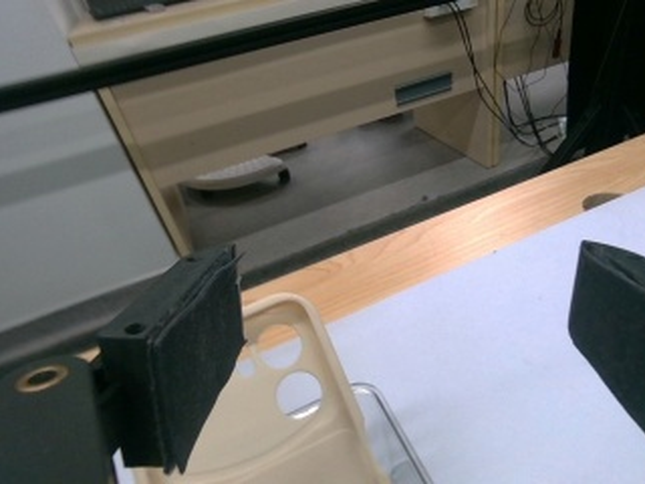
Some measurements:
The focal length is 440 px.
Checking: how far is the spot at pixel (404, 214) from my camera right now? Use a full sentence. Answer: The camera is separated from the spot at pixel (404, 214) by 153.0cm.
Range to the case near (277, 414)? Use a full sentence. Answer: In camera coordinates, the case near (277, 414) has a depth of 17.5cm.
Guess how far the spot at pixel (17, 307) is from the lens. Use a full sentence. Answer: The estimated depth of the spot at pixel (17, 307) from the camera is 132.8cm.
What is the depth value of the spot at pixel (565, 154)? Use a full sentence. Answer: In this image, the depth of the spot at pixel (565, 154) is roughly 133.6cm.
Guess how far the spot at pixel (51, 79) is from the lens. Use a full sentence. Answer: From the viewpoint of this photo, the spot at pixel (51, 79) is 81.2cm away.
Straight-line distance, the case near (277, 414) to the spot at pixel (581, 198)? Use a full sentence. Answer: Taking depth into account, the case near (277, 414) and the spot at pixel (581, 198) are 37.6cm apart.
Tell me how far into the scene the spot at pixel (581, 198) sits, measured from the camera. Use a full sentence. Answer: The depth of the spot at pixel (581, 198) is 40.8cm.
